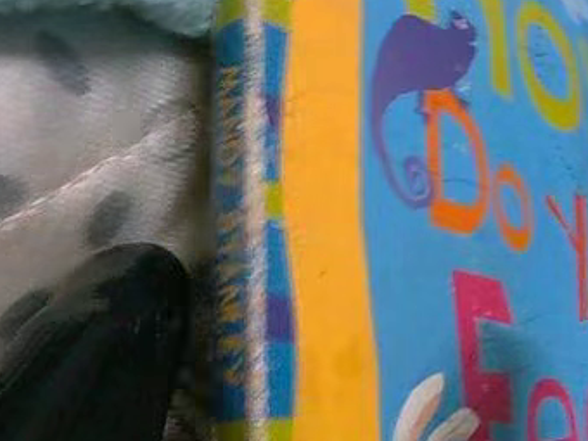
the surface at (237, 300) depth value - 86 millimetres
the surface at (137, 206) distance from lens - 99 millimetres
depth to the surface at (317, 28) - 102 millimetres
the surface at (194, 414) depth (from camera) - 96 millimetres
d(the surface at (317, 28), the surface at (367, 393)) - 52 millimetres
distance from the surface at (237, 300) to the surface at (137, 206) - 23 millimetres
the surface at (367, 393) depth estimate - 94 millimetres
